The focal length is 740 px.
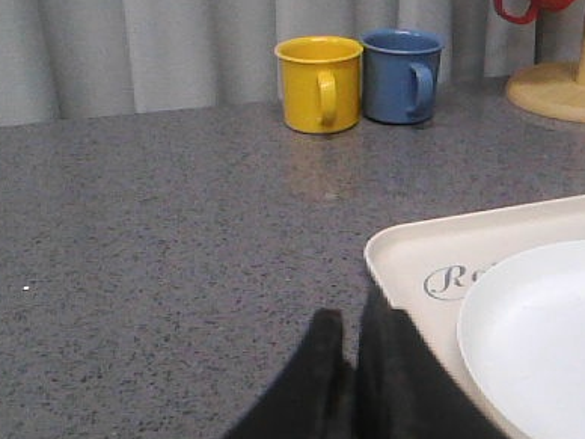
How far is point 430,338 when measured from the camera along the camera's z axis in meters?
0.374

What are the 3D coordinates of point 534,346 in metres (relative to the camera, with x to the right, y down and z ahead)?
(0.120, 0.063, 0.362)

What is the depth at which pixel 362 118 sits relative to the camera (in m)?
0.664

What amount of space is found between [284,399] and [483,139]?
0.550 m

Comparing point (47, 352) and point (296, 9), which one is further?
point (296, 9)

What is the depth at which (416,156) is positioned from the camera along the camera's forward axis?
585 millimetres

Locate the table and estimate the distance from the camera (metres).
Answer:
[107, 255], 0.474 metres

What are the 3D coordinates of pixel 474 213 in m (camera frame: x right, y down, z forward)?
(0.116, -0.004, 0.465)

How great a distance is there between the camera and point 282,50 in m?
0.641

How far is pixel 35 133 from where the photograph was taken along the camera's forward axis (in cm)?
66.9

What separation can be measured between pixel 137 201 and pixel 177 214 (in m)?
0.037

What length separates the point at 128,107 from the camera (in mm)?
711

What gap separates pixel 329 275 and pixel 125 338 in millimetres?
118

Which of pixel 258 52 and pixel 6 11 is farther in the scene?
pixel 258 52

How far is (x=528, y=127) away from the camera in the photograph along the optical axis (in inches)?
24.69

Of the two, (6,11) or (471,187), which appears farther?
(6,11)

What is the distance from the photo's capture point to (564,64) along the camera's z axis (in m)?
0.739

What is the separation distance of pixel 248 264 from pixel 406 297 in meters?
0.101
